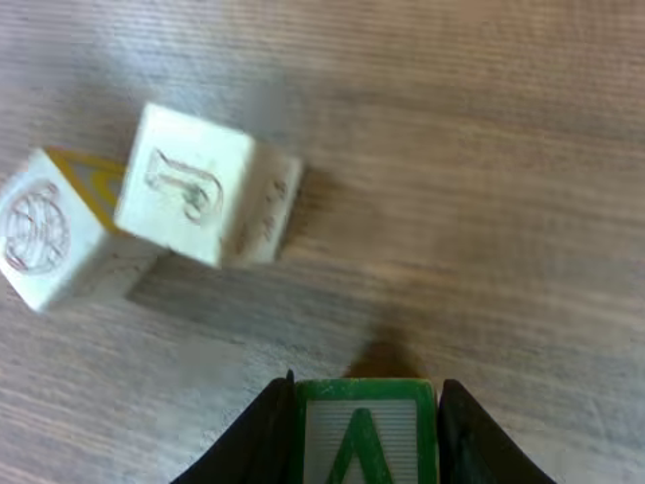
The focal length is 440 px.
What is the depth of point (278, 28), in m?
0.124
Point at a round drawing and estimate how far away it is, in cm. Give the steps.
Location: (36, 222)
Edge pixels: (34, 185), (37, 272)
Apparent span = sqrt((37 - 34)^2 + (272 - 185)^2) = 87 px
True span: about 2.1 cm
Distance = focal length * true span / apparent span = 440 * 2.1 / 87 = 10.6 cm
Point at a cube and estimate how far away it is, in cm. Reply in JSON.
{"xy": [69, 260], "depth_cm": 10.4}
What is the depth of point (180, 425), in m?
0.131
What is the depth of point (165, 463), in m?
0.132
